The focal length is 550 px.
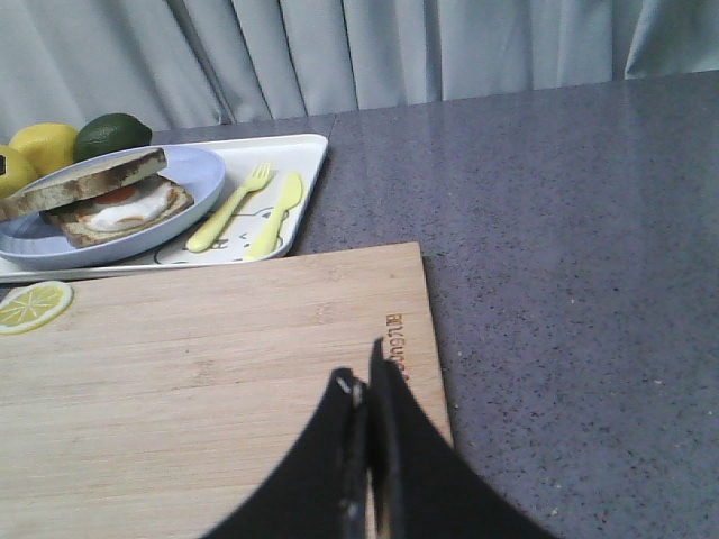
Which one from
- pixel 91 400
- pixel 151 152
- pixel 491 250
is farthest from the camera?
pixel 151 152

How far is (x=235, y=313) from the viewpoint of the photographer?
0.381 meters

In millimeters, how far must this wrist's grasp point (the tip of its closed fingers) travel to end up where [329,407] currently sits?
25

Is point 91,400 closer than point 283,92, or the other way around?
point 91,400

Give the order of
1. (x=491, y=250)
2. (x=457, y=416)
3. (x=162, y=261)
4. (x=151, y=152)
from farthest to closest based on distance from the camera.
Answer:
(x=151, y=152) → (x=162, y=261) → (x=491, y=250) → (x=457, y=416)

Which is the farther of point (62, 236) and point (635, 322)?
point (62, 236)

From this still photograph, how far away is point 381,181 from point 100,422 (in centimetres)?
34.0

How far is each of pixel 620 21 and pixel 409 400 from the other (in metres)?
0.720

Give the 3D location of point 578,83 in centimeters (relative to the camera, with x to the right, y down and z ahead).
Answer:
(28.0, -21.8, 70.3)

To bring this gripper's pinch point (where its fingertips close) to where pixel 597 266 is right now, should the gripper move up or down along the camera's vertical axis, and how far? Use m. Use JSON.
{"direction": "up", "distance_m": 0.025}

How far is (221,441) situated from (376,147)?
1.356ft

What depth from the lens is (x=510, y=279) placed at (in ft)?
1.304

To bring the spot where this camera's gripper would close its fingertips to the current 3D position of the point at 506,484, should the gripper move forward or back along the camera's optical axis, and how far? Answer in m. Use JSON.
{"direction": "forward", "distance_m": 0.151}

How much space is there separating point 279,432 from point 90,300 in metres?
0.212

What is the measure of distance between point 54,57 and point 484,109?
56.3 cm

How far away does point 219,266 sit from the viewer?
43.4 cm

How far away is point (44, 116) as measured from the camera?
2.585 ft

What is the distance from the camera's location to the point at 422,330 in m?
0.341

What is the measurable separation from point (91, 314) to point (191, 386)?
12.4 cm

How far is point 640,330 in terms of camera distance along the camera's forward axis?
339 mm

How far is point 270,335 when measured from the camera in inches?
14.04

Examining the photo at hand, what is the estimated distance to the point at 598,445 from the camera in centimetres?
27.8

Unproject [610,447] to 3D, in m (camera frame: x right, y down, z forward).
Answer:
(0.126, 0.095, 0.276)

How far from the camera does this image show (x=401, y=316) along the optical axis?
1.164 feet

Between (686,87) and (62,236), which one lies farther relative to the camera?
(686,87)

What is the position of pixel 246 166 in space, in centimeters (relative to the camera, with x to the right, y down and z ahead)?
(-12.3, -10.1, 62.4)

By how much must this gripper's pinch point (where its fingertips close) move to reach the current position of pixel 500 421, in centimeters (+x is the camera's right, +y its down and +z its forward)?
(7.4, 5.6, 18.1)
